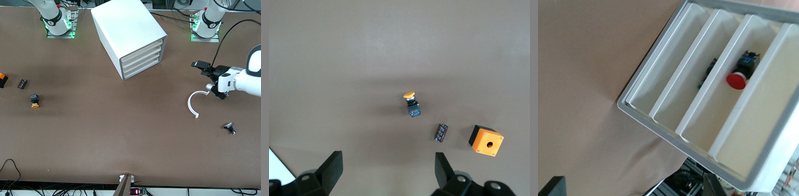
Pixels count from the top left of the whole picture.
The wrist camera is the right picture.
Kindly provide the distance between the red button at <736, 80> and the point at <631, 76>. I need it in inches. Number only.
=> 8.2
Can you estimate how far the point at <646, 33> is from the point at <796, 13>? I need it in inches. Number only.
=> 10.3
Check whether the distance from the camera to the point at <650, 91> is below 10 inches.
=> No.
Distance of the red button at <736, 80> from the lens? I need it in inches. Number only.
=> 17.7
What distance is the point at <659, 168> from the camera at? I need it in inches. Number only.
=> 30.2
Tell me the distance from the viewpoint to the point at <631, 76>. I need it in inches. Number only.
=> 19.0
